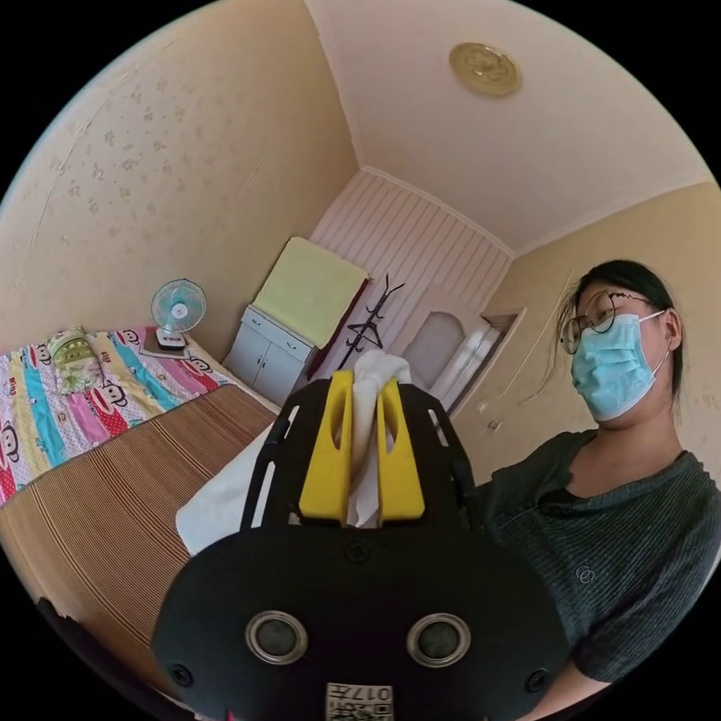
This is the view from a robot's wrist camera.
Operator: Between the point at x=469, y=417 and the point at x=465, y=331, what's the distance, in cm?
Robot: Close to 152.7 centimetres.
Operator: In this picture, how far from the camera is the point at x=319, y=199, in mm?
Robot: It's 2438 millimetres away.
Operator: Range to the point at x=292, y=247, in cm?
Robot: Roughly 245.3 centimetres.
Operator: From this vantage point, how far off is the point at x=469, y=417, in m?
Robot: The point at x=469, y=417 sits about 1.615 metres away.
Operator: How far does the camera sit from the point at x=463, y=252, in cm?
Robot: About 274.2 centimetres.
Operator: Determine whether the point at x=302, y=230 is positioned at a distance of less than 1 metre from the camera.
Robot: No
